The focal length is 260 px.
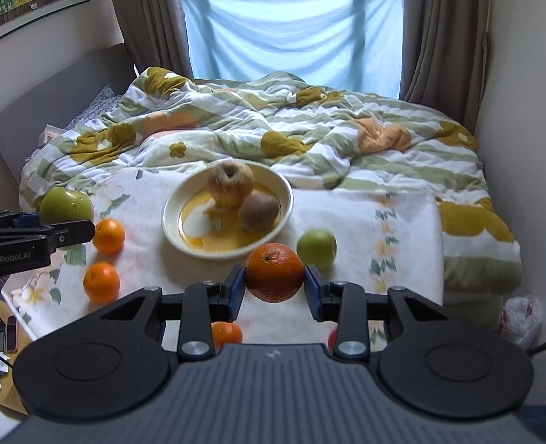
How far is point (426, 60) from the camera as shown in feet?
3.010

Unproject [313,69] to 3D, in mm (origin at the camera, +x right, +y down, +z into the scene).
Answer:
(231, -851, 1310)

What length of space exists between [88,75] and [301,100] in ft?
4.024

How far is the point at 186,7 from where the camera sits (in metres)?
1.138

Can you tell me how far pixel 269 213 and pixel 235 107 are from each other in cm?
76.6

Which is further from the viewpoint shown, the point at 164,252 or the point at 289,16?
the point at 289,16

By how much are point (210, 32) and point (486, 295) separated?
178.1 cm

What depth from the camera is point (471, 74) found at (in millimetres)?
823

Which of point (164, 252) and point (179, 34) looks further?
point (179, 34)

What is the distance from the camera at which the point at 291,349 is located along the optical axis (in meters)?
0.059

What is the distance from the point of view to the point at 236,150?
0.818 meters

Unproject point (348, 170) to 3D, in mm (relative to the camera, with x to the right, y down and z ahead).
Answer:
(221, -148, 749)

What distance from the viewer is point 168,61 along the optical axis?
1.323 meters

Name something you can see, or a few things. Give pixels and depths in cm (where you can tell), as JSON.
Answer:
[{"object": "small green apple", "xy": [317, 248], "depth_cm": 29.9}, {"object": "bowl", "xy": [173, 224], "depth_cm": 37.2}, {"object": "white plastic bag", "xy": [521, 319]}, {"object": "kiwi", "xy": [260, 211], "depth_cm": 34.5}, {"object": "white floral cloth", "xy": [376, 217], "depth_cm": 37.4}, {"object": "rumpled striped duvet", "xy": [305, 131], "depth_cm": 89.9}]

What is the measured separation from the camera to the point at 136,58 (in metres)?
1.309

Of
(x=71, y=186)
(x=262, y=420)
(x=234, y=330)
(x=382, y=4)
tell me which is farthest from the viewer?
(x=382, y=4)

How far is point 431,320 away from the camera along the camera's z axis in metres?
0.071

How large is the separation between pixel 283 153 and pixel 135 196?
0.460 metres
